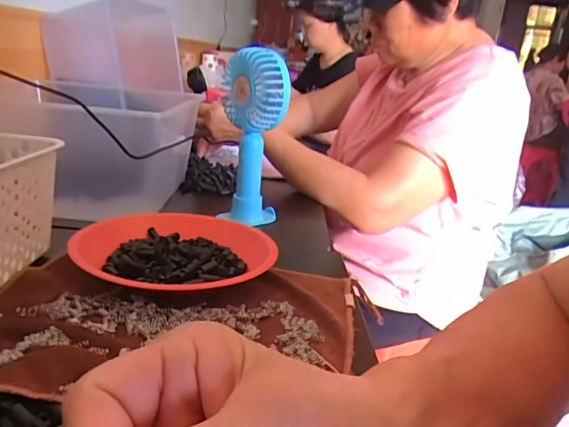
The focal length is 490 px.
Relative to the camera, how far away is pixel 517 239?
6.076 feet

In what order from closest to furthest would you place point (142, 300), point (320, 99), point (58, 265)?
1. point (142, 300)
2. point (58, 265)
3. point (320, 99)

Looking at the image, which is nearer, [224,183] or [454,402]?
[454,402]

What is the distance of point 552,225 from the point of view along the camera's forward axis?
1.849 metres

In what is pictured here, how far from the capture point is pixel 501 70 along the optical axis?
86.1 centimetres

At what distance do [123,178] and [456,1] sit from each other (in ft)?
2.042

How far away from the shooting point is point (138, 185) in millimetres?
808

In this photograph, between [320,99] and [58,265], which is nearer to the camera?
[58,265]

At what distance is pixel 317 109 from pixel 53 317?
0.874 m

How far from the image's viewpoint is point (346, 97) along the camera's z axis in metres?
1.167

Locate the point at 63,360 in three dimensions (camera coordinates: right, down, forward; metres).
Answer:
(-0.142, 0.094, 0.307)

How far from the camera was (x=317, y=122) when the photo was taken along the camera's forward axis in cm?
117.6

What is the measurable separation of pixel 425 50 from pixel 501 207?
32.1 centimetres

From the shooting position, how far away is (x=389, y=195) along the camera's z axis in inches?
30.60

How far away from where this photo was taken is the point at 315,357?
361 mm

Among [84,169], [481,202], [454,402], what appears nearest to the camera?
[454,402]

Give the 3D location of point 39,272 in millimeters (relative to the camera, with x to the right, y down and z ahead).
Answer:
(-227, 55, 443)

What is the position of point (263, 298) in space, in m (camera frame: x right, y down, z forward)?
(-0.019, 0.076, 0.436)

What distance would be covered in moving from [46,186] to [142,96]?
0.504 metres

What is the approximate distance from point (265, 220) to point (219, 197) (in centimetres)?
13.7

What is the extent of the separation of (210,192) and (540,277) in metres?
0.549

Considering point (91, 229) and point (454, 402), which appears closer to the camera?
point (454, 402)

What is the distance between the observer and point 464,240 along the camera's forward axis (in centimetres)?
91.5
